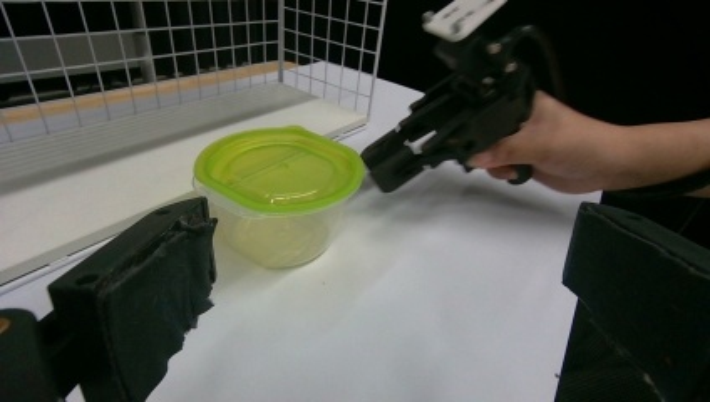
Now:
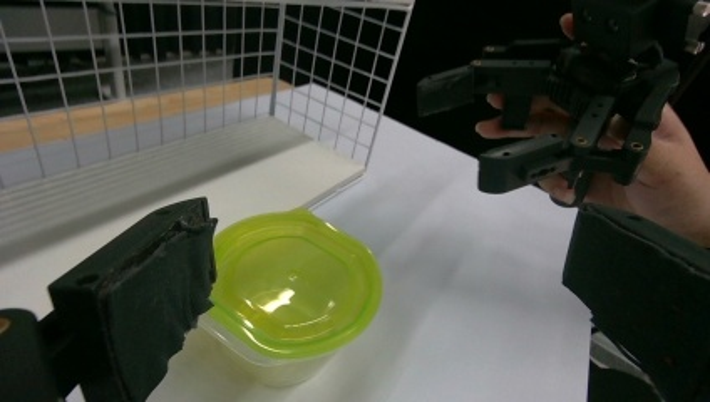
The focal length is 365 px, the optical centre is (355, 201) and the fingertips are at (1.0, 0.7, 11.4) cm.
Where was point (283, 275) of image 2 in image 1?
[275, 167]
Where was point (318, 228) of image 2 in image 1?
[310, 139]
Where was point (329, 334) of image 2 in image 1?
[313, 199]
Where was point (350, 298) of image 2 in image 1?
[334, 181]
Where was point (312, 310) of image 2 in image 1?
[299, 188]
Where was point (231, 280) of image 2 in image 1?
[228, 169]
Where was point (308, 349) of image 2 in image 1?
[291, 205]
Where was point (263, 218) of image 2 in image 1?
[260, 131]
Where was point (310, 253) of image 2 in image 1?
[301, 155]
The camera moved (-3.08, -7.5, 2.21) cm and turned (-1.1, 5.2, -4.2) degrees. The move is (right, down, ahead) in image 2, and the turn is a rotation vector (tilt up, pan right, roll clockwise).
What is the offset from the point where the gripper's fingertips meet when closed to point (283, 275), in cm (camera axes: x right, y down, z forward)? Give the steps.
Match in image 1: (275, 167)
Lens distortion: small
Corrected for the turn = (275, 167) rotated by (1.1, -5.2, 4.2) degrees = (242, 152)
Parallax in y = 152 − 275 = -123 px
Pixels from centre = 152 − 201 = -49 px
Depth = (focal length × move down − pixels from centre × move ahead) / parallax = (365 × (-7.5) − (-49) × 2.21) / (-123) = (-2737.5 − (-108.29)) / (-123) = -2629.21 / (-123) = 21.4 cm
Right of the camera = (x − centre x) × depth / focal length = (283 − 355) × 21.4 / 365 = -4.2 cm
Down from the camera = (y − centre y) × depth / focal length = (275 − 201) × 21.4 / 365 = 4.3 cm
From the fingertips = (right, down, depth) − fingertips = (-4.2, 4.3, 21.4) − (1.0, 0.7, 11.4) = (-5.2, 3.6, 10.0) cm
Is that point where the fingertips would close? no
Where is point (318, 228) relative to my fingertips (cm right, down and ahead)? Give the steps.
Match in image 1: (310, 139)
Lens distortion: small
Corrected for the turn = (310, 139) rotated by (1.1, -5.2, 4.2) degrees = (281, 126)
Parallax in y = 126 − 228 = -102 px
Pixels from centre = 126 − 201 = -75 px
Depth = (focal length × move down − pixels from centre × move ahead) / parallax = (365 × (-7.5) − (-75) × 2.21) / (-102) = (-2737.5 − (-165.75)) / (-102) = -2571.75 / (-102) = 25.2 cm
Right of the camera = (x − centre x) × depth / focal length = (318 − 355) × 25.2 / 365 = -2.6 cm
Down from the camera = (y − centre y) × depth / focal length = (228 − 201) × 25.2 / 365 = 1.9 cm
From the fingertips = (right, down, depth) − fingertips = (-2.6, 1.9, 25.2) − (1.0, 0.7, 11.4) = (-3.6, 1.2, 13.8) cm
Is that point where the fingertips would close? no
